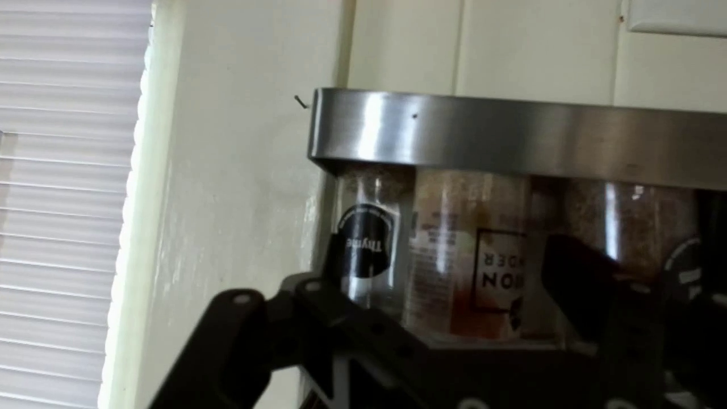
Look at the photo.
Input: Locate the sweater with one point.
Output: The camera can't see the sweater from here.
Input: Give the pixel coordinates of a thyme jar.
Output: (364, 239)
